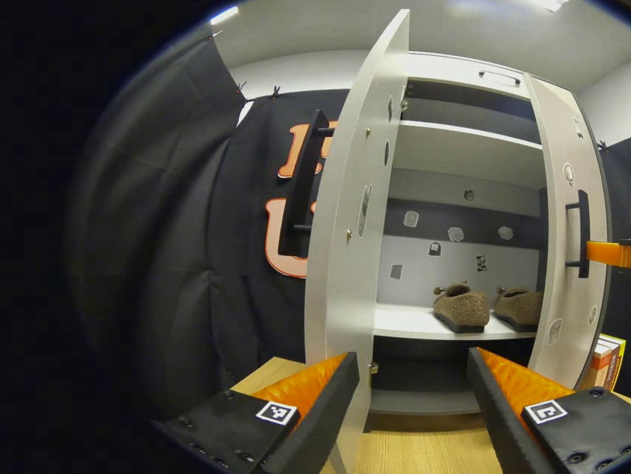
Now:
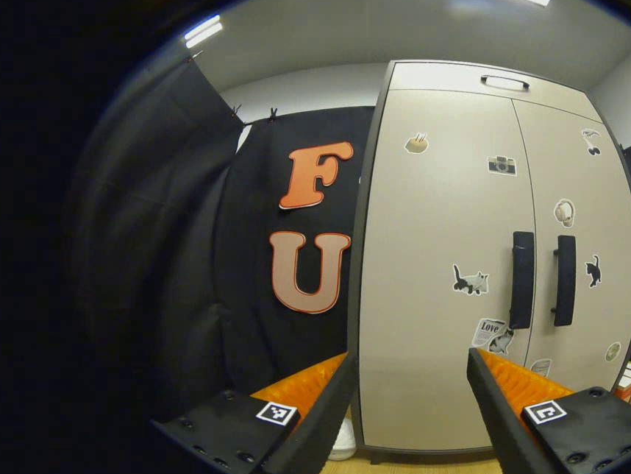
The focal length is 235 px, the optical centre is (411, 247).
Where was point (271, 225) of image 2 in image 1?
[267, 193]
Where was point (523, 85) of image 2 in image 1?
[517, 81]
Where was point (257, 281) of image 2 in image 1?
[249, 248]
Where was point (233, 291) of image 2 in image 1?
[224, 258]
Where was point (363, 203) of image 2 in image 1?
hidden
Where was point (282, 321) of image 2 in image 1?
[270, 286]
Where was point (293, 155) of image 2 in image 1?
[293, 130]
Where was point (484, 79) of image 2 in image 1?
[481, 73]
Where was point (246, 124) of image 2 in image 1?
[248, 100]
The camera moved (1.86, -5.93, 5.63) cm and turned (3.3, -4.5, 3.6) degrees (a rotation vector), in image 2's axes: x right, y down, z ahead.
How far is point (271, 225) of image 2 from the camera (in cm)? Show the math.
Same point in image 1: (267, 193)
Lens distortion: too large to triangulate
Depth by eye ≈ 81.4 cm
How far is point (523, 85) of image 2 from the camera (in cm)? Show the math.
Same point in image 1: (517, 81)
Lens distortion: too large to triangulate
Depth by eye ≈ 38.7 cm
